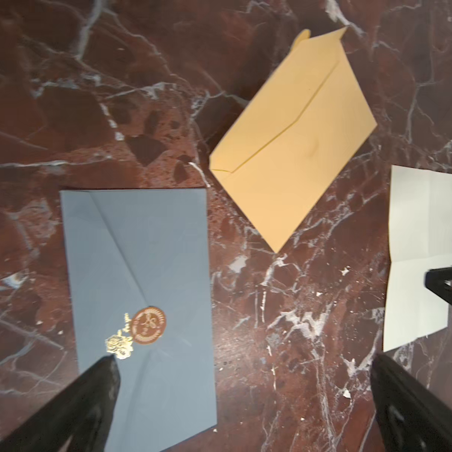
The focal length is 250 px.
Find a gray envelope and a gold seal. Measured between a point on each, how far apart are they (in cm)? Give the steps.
Gray envelope: at (136, 234), depth ≈ 20.9 cm
Gold seal: at (148, 321), depth ≈ 21.7 cm
Offset across the image ≈ 7.0 cm
Depth offset = 21.7 − 20.9 = 0.8 cm
Distance = √(offset across the image² + depth offset²) = √(7.0² + 0.8²) = 7.0 cm
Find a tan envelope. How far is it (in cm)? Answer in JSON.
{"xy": [304, 124], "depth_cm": 28.5}
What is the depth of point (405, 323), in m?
0.404
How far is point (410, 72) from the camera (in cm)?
37.1
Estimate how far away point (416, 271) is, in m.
0.409
